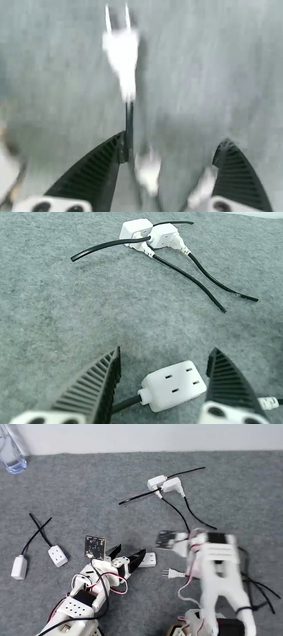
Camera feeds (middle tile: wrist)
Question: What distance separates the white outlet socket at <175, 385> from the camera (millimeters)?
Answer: 166 mm.

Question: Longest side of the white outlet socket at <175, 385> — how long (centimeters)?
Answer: 5.6 cm.

